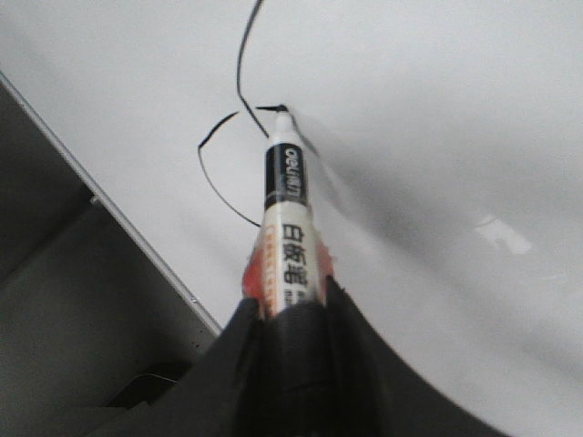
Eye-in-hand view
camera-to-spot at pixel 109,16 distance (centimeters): 24.9
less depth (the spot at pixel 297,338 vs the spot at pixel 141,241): spot at pixel 297,338
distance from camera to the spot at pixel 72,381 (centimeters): 106.0
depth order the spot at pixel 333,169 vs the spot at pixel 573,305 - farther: spot at pixel 333,169
